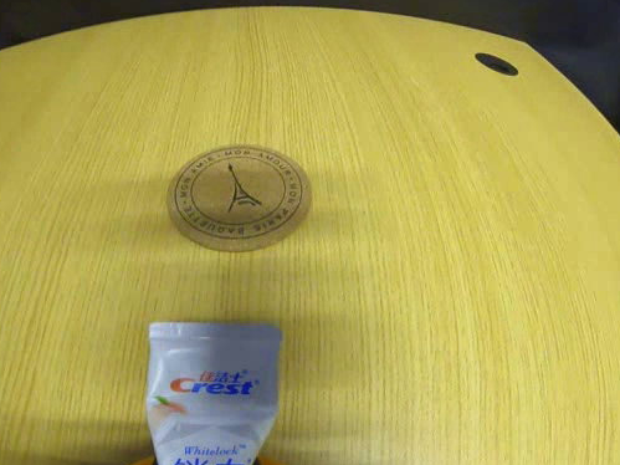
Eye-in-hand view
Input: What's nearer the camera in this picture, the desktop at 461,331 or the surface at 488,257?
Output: The nearer one is the desktop at 461,331.
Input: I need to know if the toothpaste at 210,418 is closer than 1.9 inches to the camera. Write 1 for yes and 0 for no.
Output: 0
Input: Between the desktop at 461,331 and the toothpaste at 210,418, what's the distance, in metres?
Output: I get 0.160 metres.
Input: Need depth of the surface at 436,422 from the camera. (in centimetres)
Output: 18.2 centimetres.
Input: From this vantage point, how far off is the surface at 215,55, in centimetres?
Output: Maybe 38.8 centimetres.
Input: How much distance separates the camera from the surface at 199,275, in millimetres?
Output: Around 224 millimetres.
